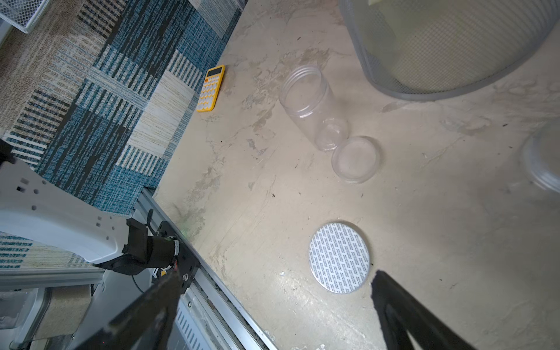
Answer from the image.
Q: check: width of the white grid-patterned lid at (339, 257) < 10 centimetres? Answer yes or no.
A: Yes.
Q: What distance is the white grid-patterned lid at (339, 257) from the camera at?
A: The camera is 27.2 centimetres from the white grid-patterned lid at (339, 257).
